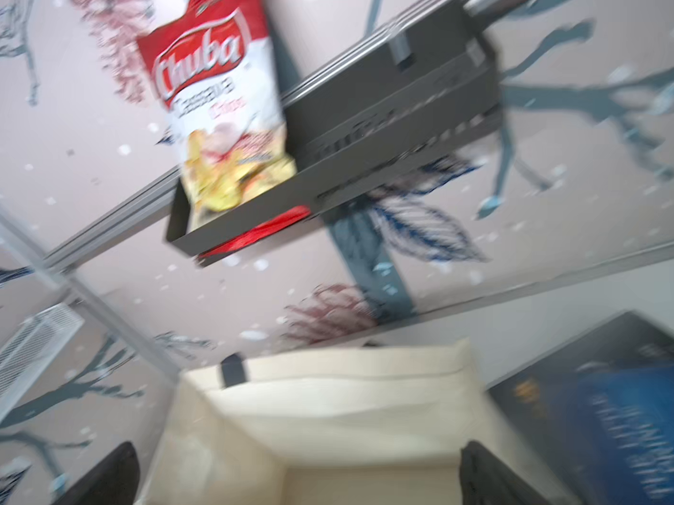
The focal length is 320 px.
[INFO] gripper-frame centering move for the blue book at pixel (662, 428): right 34.8 cm and down 17.5 cm
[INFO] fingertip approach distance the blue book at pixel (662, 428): 15.5 cm
